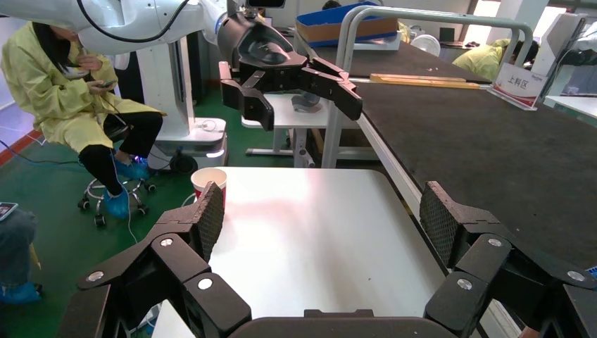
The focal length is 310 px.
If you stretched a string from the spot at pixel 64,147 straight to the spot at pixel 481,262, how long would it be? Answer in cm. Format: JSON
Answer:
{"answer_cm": 316}
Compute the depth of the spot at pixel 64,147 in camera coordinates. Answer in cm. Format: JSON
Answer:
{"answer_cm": 252}
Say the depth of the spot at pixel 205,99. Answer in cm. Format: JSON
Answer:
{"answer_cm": 375}
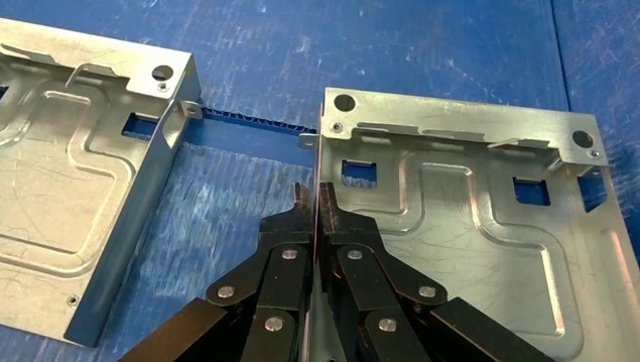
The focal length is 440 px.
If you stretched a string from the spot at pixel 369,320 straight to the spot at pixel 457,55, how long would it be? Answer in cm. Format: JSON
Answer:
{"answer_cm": 18}
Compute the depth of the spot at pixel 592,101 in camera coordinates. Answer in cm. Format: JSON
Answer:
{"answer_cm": 21}
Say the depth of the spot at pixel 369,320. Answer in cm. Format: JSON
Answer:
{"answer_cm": 9}
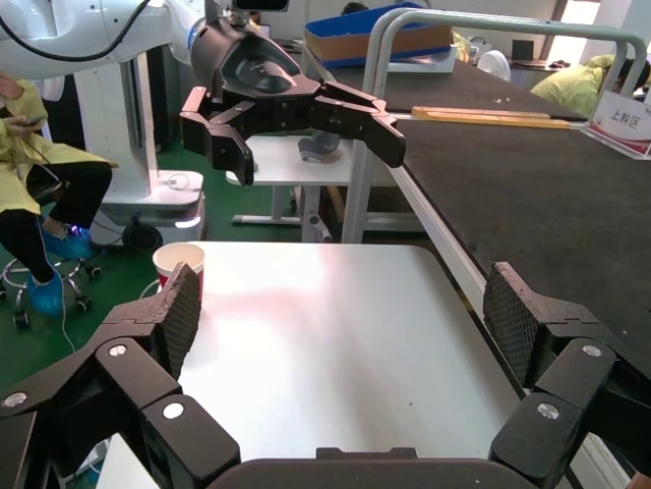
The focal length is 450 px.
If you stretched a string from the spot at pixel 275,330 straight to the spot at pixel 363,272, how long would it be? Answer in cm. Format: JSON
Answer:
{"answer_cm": 25}
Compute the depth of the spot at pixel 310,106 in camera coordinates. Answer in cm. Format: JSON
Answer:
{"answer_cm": 35}
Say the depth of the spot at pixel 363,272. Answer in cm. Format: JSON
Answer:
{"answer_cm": 91}
